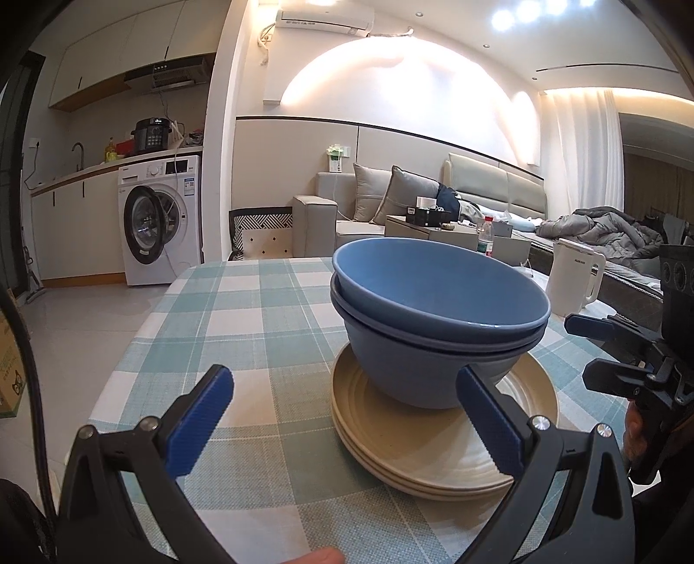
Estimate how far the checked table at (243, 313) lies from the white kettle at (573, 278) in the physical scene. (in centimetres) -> approximately 84.5 centimetres
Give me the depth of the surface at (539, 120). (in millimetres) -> approximately 2346 millimetres
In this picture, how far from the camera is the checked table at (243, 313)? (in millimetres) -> approximately 362 millimetres
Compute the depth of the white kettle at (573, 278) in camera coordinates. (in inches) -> approximately 22.4 inches
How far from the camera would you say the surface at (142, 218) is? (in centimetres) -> approximately 125.6 centimetres
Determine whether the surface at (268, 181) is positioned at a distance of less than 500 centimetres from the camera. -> yes
